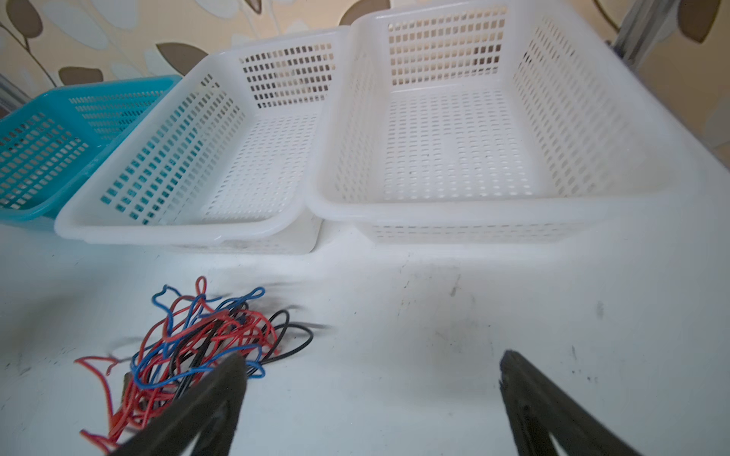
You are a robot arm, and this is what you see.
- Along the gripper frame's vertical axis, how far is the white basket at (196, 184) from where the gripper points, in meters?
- Down: 0.033 m.
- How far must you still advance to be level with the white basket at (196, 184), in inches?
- 11.5 in.
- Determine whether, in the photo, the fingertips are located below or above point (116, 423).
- Above.
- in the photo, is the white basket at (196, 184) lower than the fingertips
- No.
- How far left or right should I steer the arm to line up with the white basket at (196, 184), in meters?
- Left: 0.251 m.
